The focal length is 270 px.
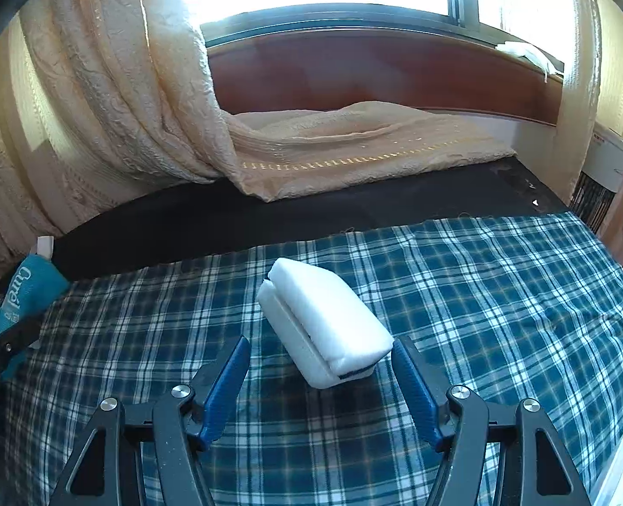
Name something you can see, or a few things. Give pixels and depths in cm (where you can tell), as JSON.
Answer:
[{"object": "pouch", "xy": [18, 291]}, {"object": "white folded foam block", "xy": [323, 321], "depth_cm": 9.7}, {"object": "wooden window sill", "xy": [383, 81]}, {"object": "bunched beige cloth", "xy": [361, 137], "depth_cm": 24.8}, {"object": "plaid cloth", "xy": [490, 287], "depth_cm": 15.2}]

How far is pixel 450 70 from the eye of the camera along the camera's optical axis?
0.26m

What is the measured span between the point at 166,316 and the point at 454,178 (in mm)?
309

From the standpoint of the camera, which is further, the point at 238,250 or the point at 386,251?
the point at 238,250

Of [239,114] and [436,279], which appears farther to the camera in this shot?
[239,114]

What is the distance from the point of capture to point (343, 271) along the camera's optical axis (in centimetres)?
18.1

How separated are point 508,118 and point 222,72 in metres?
0.43

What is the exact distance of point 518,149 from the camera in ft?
1.17

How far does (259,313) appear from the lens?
164 millimetres

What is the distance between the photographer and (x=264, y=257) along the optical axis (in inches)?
7.90

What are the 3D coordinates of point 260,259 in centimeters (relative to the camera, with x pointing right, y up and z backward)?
(-3.9, -0.5, -20.0)

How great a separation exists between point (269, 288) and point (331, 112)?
0.21 meters

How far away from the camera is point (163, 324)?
16.6 centimetres

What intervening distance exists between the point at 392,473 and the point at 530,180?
0.36 metres

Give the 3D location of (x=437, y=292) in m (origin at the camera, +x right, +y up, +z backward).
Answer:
(0.081, -0.025, -0.157)

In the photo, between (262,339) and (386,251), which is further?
(386,251)

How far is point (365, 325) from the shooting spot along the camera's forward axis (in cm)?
10.0

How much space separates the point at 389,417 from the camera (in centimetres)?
10.8
